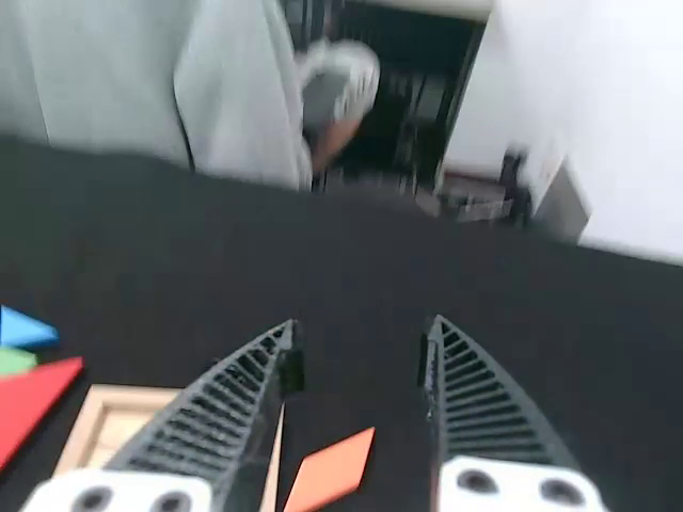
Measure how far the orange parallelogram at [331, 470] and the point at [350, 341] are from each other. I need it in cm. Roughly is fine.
9 centimeters.
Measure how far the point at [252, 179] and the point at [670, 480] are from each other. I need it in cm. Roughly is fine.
40 centimeters.
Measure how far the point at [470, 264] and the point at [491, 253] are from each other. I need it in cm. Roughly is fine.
3 centimeters.
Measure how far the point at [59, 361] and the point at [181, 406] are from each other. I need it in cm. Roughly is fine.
27 centimeters.
